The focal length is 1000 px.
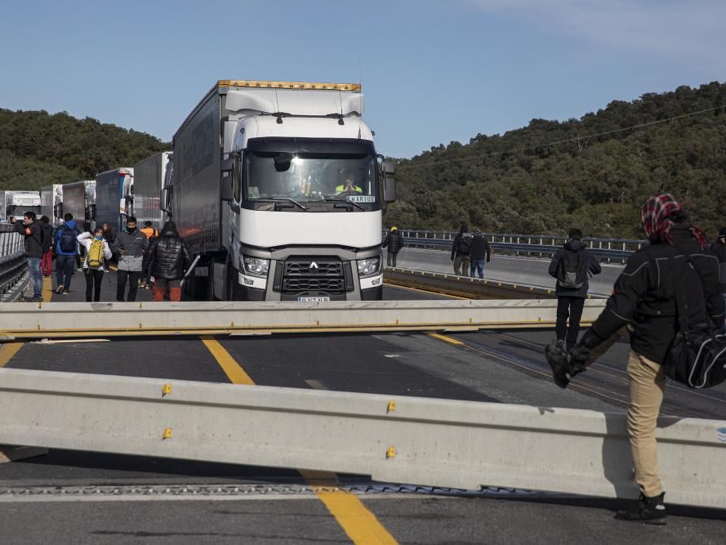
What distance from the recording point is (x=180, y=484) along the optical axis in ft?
21.2

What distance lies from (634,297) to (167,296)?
42.6 feet

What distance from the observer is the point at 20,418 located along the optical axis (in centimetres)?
688

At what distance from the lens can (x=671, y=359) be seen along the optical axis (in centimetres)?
549

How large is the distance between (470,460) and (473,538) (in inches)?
30.4

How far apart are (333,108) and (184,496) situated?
1224cm

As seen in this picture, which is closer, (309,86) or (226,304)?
(226,304)

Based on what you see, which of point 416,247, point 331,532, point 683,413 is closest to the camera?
point 331,532

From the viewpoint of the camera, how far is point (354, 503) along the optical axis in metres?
6.04

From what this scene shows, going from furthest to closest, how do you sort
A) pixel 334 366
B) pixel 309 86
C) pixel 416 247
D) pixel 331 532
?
1. pixel 416 247
2. pixel 309 86
3. pixel 334 366
4. pixel 331 532

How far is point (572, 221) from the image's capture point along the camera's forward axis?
2982 inches

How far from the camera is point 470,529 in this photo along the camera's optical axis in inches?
218

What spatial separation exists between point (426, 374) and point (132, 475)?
530 centimetres

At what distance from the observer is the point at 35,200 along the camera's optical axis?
69.8 metres

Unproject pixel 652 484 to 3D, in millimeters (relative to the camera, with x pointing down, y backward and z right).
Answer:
(1197, -5601, 1630)

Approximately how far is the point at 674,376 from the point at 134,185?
30651 mm

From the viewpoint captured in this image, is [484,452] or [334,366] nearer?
[484,452]

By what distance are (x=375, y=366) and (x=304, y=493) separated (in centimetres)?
602

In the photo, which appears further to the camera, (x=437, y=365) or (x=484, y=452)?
(x=437, y=365)

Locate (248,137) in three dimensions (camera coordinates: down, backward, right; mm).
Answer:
(-2208, -16395, -1873)

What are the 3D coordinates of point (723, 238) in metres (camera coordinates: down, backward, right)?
(-0.50, -14.36, 5.22)

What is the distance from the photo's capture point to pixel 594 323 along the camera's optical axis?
5692 mm

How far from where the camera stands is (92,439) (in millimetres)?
6720
